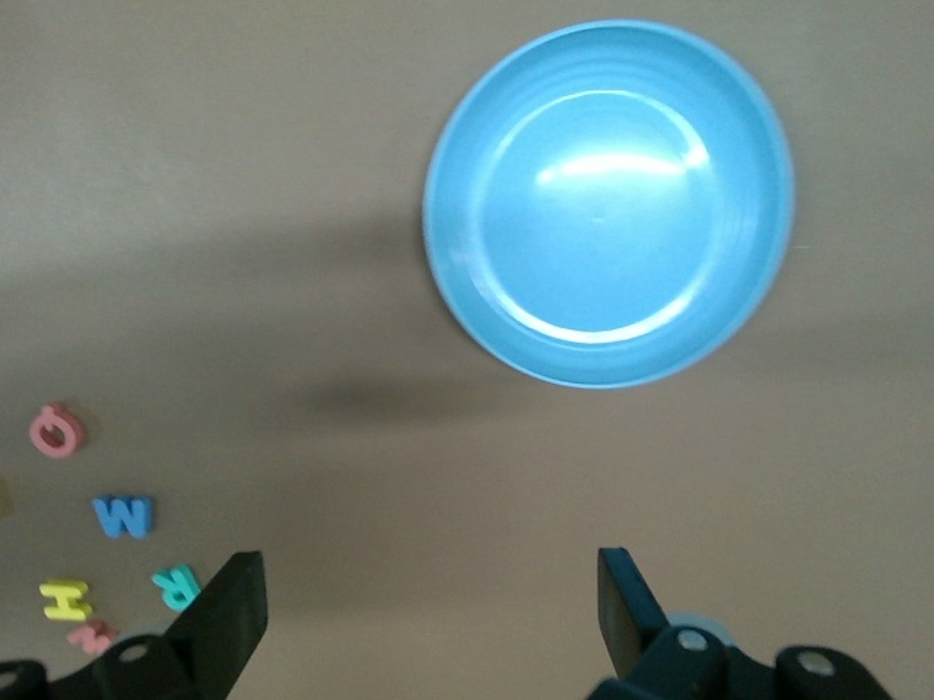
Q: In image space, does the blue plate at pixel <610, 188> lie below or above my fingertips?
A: above
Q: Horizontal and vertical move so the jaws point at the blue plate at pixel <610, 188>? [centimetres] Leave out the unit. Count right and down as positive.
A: [+9.4, -13.5]
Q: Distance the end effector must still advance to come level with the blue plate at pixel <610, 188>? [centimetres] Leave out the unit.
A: 17.7
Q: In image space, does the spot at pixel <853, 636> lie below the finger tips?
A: yes
